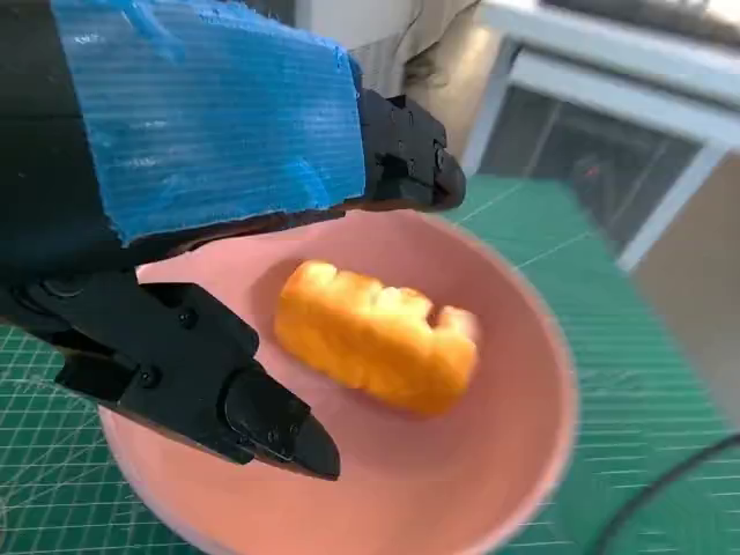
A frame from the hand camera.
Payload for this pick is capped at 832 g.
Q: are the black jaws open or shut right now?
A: Open
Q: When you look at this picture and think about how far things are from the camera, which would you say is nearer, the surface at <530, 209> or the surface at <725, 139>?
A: surface at <530, 209>
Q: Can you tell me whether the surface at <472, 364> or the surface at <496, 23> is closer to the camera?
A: surface at <472, 364>
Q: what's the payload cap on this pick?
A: 832 g
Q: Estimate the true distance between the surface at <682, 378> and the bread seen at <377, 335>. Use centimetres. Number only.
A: 24.7
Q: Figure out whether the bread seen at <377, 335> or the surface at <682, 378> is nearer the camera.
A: bread seen at <377, 335>
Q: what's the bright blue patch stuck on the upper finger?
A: It looks like a piece of blue tape.
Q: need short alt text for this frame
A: Robot gripper over a bread-like item in a pink bowl
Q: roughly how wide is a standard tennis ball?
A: A standard tennis ball is about 6.7 cm in diameter.
